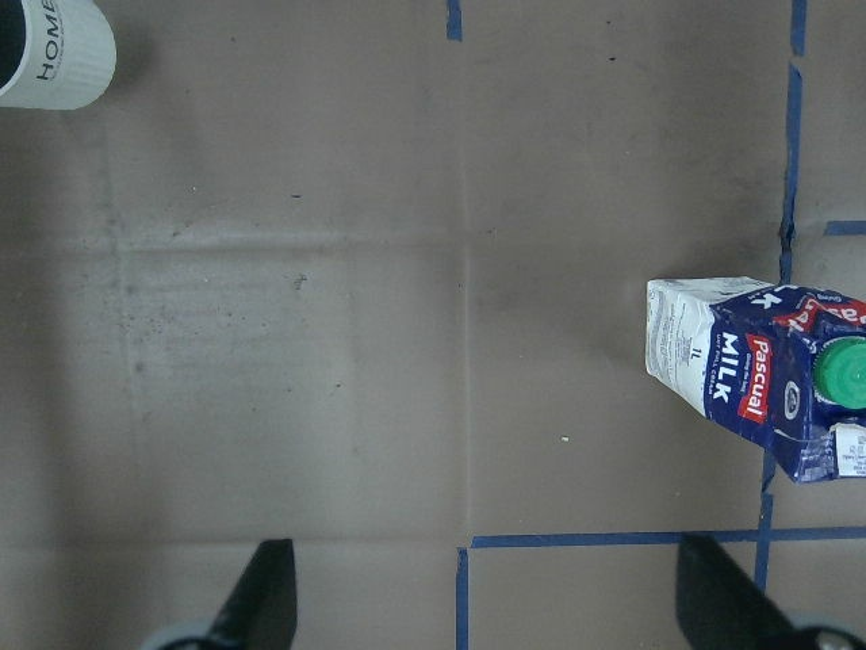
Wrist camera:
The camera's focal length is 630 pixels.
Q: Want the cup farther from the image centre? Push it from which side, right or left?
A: right
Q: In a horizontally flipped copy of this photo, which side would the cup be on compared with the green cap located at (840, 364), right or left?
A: right
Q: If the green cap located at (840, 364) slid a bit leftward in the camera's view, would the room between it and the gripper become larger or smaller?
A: smaller
